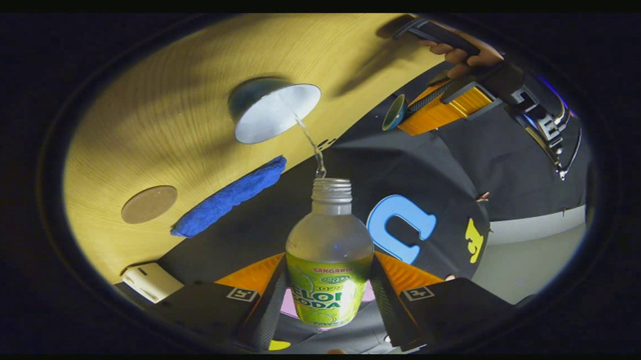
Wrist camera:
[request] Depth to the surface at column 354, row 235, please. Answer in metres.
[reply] Close to 0.104 m.
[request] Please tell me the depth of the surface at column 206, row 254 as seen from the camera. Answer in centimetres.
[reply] Its depth is about 37.3 cm.
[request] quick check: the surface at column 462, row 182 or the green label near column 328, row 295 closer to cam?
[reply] It looks like the green label near column 328, row 295 is nearer.
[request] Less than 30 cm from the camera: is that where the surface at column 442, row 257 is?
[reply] No.
